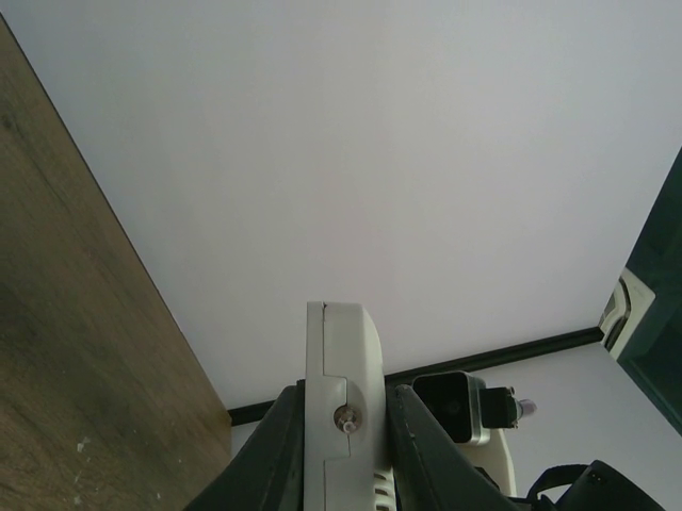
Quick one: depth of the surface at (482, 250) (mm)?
800 millimeters
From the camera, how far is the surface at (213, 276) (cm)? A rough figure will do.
70 centimeters
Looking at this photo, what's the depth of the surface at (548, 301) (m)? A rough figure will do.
0.95 meters
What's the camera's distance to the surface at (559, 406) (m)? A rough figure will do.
0.94 meters
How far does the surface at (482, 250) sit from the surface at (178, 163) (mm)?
554 millimeters
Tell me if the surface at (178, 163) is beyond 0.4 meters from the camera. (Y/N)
Y
